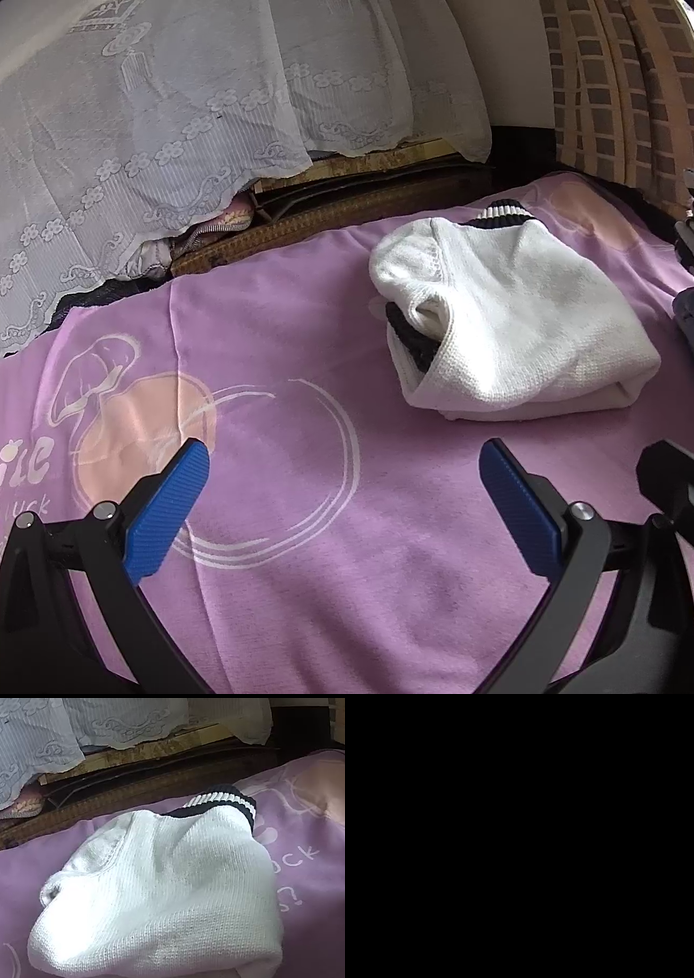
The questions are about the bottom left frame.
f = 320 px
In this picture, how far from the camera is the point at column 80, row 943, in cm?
approx. 21.4 cm
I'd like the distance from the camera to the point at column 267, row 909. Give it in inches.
approx. 8.2 in
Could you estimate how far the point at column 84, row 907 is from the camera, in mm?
approx. 237 mm
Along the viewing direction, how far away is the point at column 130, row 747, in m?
approx. 0.627 m
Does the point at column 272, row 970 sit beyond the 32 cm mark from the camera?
no
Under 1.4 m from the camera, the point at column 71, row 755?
yes
